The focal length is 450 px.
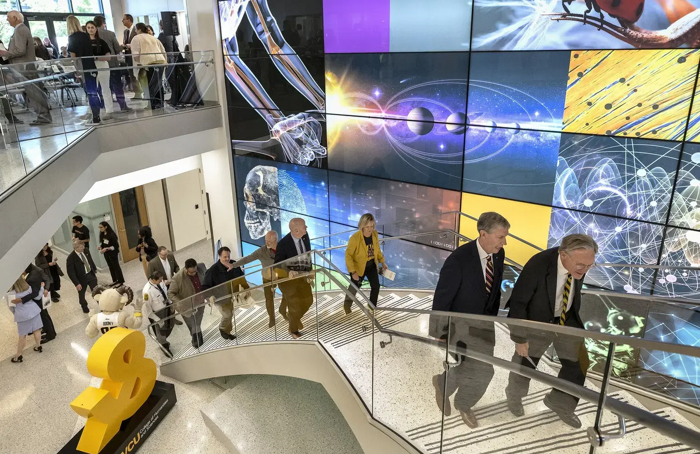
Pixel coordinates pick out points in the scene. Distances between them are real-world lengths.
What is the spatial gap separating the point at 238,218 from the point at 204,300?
4149 mm

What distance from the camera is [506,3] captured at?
5.83 meters

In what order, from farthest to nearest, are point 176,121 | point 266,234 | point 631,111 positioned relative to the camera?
point 176,121 > point 266,234 > point 631,111

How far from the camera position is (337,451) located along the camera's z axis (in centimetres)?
637

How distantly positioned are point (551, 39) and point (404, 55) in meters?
2.16

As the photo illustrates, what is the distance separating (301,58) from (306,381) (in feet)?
18.7

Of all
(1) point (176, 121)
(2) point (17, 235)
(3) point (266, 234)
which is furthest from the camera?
(1) point (176, 121)

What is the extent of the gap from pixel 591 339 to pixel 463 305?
1.23 m

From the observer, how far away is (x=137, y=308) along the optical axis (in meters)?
8.43

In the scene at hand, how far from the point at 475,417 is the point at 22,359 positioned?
8.08m

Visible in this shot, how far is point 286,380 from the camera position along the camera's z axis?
784cm

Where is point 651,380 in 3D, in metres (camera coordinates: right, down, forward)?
(2.48, 1.23, 4.11)

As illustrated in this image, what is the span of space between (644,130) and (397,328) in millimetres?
3993

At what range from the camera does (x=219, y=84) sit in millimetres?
9136

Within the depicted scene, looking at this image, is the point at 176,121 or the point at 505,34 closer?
the point at 505,34

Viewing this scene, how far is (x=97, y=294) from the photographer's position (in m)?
9.09

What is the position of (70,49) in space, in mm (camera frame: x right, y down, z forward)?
(-4984, -3164, 7320)

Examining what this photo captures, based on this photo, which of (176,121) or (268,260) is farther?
(176,121)

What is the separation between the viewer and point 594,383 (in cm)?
242

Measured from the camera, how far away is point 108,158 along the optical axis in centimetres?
747

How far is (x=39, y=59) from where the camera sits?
6913 mm

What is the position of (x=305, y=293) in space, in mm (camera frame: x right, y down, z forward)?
(-549, 740, 5363)

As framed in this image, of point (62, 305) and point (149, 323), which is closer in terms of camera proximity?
point (149, 323)
